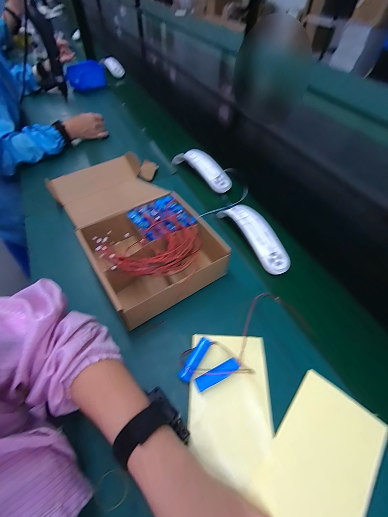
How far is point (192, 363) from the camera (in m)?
0.336
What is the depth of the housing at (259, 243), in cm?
49.9
